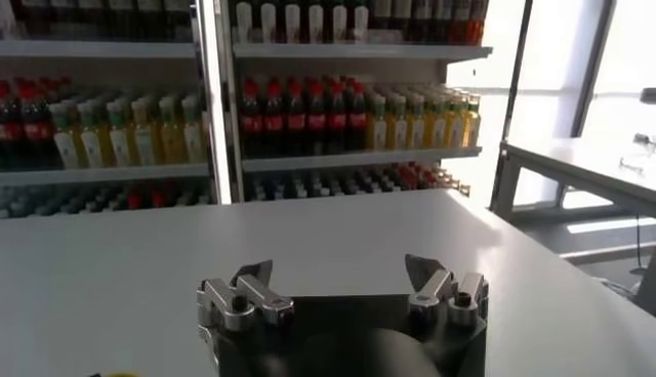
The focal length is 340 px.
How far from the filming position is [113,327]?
32.9cm

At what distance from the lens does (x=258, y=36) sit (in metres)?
1.048

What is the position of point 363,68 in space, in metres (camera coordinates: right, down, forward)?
(0.137, -0.524, 1.441)

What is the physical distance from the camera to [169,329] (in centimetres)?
32.8

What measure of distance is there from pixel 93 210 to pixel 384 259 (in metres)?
1.086

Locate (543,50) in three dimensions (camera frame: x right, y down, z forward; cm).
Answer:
(121.5, -79.7, 190.4)

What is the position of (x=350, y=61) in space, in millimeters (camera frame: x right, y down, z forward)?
(78, -539, 1413)

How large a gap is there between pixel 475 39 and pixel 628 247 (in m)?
1.097

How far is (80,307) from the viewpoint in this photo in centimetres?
35.6

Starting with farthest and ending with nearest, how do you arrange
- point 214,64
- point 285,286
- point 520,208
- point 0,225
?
point 520,208 > point 214,64 > point 0,225 > point 285,286

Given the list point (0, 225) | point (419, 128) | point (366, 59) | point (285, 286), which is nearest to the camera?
point (285, 286)

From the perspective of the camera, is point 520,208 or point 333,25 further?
point 520,208

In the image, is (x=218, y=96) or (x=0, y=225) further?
(x=218, y=96)

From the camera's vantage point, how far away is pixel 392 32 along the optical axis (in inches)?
43.68

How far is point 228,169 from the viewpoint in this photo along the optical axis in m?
1.000

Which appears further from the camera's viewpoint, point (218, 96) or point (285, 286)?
point (218, 96)

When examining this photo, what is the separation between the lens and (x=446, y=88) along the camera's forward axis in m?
1.353

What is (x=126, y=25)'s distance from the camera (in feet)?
3.178

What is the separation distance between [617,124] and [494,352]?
2.614m

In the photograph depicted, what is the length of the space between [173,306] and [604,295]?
0.483 m

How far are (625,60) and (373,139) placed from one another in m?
1.939

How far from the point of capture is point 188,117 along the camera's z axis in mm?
1053

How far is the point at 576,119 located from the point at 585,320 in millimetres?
2221
